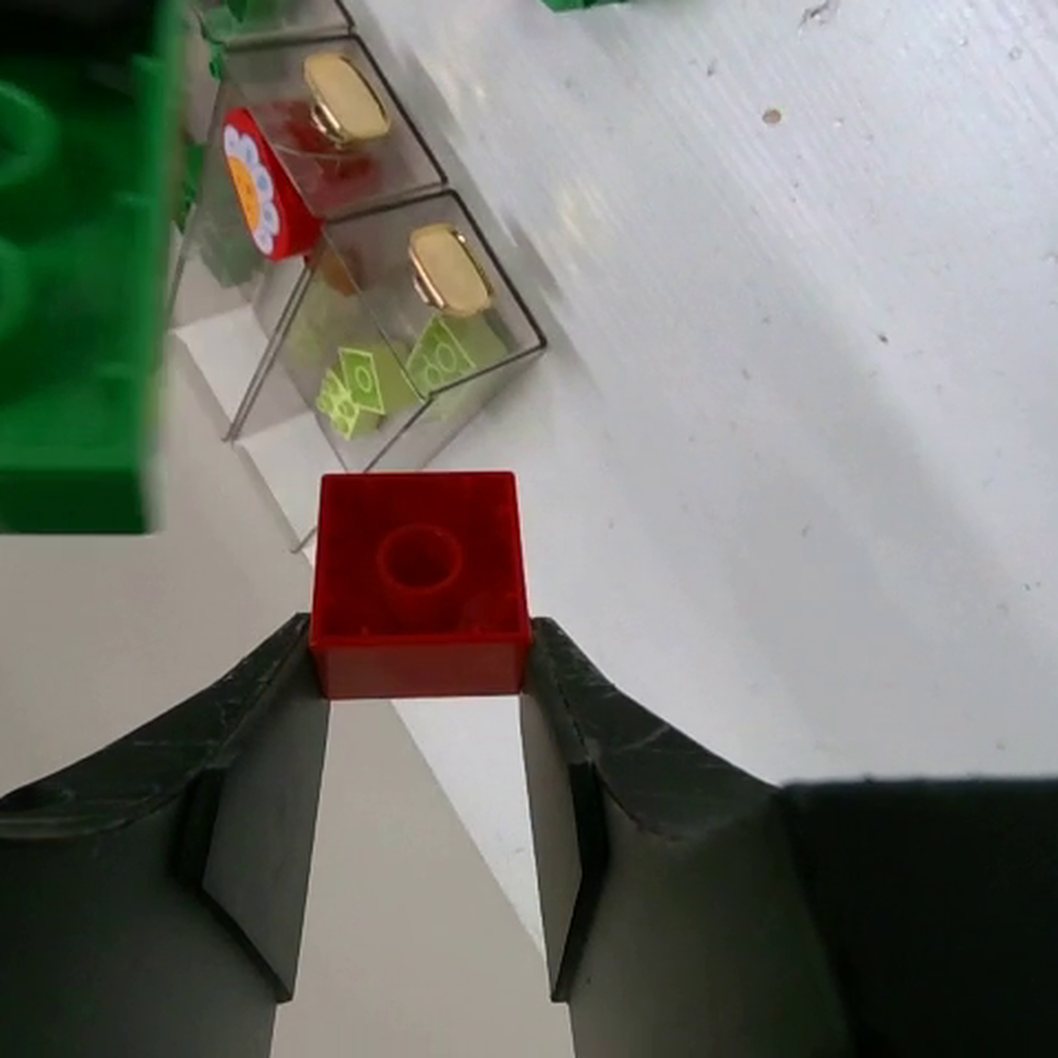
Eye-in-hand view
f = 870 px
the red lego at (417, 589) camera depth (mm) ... 126
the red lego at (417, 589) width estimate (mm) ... 31
